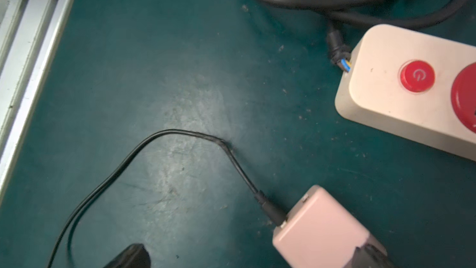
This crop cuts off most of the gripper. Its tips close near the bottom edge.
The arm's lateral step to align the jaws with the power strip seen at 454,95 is 111 millimetres right.
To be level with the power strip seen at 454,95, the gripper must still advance 50 millimetres.
